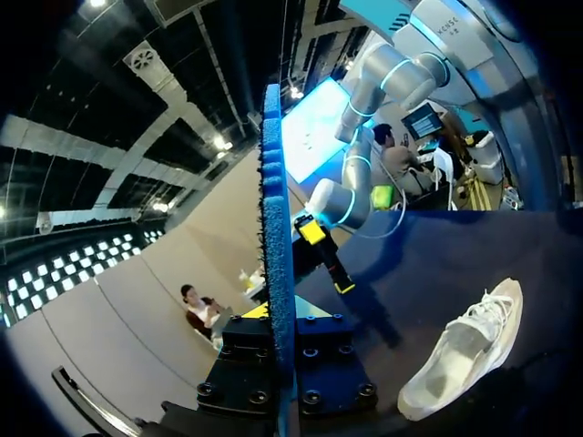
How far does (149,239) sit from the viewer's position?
5460 millimetres

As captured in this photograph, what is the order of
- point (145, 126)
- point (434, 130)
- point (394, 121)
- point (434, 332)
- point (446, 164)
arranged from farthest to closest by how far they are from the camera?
point (145, 126) → point (394, 121) → point (434, 130) → point (446, 164) → point (434, 332)

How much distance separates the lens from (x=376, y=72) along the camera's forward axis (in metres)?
0.31

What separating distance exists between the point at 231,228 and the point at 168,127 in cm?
353.1

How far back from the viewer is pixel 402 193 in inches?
70.09

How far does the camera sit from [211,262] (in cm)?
258.0

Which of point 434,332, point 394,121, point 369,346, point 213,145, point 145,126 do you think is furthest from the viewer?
point 213,145

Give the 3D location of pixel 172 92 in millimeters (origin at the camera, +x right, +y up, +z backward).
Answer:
(-2587, 2893, -2928)

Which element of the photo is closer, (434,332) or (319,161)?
(434,332)

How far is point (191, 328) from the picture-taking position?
1.82 m

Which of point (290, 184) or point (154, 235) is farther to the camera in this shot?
point (154, 235)

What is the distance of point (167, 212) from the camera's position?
251.15 inches

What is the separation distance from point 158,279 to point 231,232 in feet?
3.84

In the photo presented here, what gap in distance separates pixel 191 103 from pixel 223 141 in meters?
2.18

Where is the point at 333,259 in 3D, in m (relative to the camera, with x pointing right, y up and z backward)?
(0.079, -0.064, -0.336)

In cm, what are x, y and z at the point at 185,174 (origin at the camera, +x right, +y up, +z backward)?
(-342.7, 160.7, -553.3)

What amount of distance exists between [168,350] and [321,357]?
2.24 metres

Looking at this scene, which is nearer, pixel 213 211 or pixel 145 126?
pixel 213 211

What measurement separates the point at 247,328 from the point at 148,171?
234.06 inches

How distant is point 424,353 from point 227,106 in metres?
5.87

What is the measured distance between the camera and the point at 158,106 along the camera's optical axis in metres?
2.96

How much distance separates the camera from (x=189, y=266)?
7.616ft

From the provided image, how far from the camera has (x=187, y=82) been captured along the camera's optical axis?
2.97m
